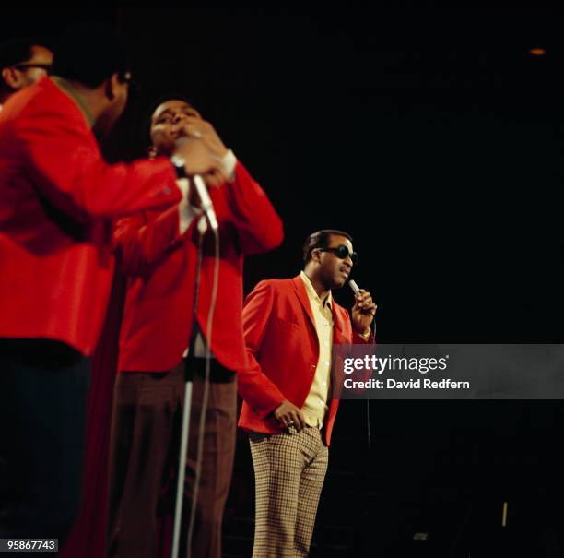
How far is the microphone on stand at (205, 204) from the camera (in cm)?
523.8
